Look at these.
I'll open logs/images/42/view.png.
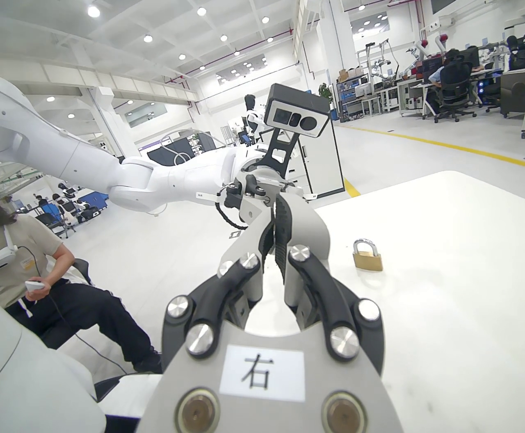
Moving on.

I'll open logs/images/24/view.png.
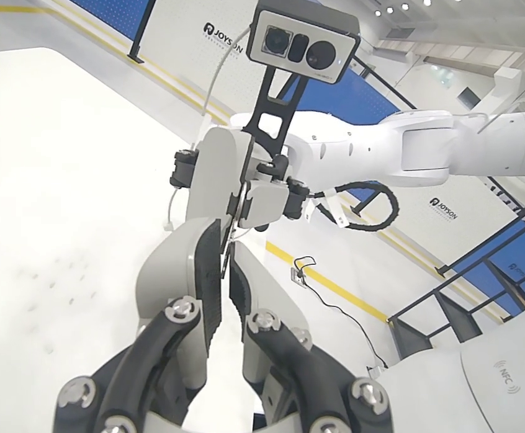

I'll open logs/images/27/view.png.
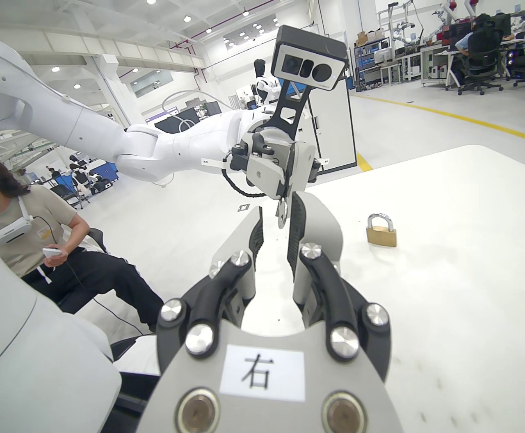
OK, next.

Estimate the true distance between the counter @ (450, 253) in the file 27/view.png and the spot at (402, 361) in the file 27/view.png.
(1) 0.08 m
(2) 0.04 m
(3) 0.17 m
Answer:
(3) 0.17 m
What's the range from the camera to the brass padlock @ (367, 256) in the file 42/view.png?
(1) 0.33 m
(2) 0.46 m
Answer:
(1) 0.33 m
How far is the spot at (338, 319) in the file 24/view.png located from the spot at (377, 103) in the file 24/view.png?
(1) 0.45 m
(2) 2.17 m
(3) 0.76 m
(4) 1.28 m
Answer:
(2) 2.17 m
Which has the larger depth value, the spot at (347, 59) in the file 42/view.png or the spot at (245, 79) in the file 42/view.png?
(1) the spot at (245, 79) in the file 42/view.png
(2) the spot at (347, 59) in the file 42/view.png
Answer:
(1) the spot at (245, 79) in the file 42/view.png
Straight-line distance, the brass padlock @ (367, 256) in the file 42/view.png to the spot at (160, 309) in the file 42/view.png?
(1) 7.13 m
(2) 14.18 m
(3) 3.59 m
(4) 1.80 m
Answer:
(4) 1.80 m
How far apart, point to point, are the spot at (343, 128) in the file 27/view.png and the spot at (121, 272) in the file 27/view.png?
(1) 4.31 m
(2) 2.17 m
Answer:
(2) 2.17 m
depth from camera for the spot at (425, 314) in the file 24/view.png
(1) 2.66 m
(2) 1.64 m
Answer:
(1) 2.66 m
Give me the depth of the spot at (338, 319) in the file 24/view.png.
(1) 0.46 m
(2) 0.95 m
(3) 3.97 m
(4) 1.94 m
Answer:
(4) 1.94 m
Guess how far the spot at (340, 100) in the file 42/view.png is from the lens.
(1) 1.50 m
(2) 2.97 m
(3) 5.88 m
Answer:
(3) 5.88 m
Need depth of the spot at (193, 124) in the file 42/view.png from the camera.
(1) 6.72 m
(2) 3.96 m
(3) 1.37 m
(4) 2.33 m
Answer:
(1) 6.72 m
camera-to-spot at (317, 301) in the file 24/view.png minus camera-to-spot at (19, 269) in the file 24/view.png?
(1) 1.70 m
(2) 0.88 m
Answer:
(1) 1.70 m
